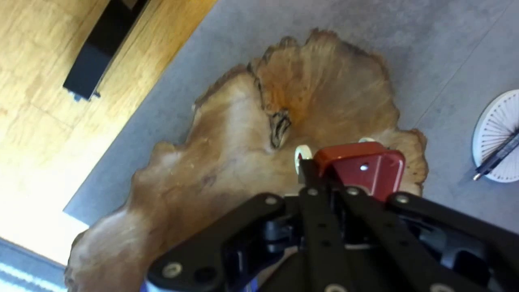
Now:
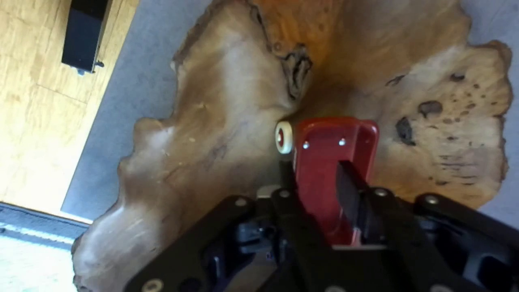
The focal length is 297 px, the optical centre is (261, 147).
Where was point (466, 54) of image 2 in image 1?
[396, 135]
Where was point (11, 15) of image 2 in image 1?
[25, 36]
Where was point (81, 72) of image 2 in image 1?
[77, 98]
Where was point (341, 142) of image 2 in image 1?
moved
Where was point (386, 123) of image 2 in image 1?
hidden
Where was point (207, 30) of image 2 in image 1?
[222, 89]
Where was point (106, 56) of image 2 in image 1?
[104, 89]
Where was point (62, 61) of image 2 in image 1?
[63, 85]
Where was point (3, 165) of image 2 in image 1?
out of view
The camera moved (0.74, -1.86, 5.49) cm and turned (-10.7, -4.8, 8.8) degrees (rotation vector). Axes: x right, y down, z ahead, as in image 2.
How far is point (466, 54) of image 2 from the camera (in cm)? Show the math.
Same point in image 1: (396, 135)
Lens distortion: small
Corrected for the turn = (396, 135) rotated by (10.7, 4.8, -8.8) degrees = (424, 52)
Disparity in x = 424 - 466 = -42 px
Pixels from centre = 424 - 261 = 163 px
Depth = (focal length * move right - pixels from centre * move ahead) / disparity = (297 * 0.74 - 163 * 5.49) / (-42) = (219.78 - 894.87) / (-42) = -675.09 / (-42) = 16.1 cm
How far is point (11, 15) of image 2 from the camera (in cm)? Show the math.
Same point in image 1: (25, 36)
Lens distortion: small
Corrected for the turn = (25, 36) rotated by (10.7, 4.8, -8.8) degrees = (29, 15)
Disparity in x = 29 - 11 = 18 px
Pixels from centre = 29 - 261 = -232 px
Depth = (focal length * move right - pixels from centre * move ahead) / disparity = (297 * 0.74 - (-232) * 5.49) / 18 = (219.78 - (-1273.68)) / 18 = 1493.46 / 18 = 83.0 cm
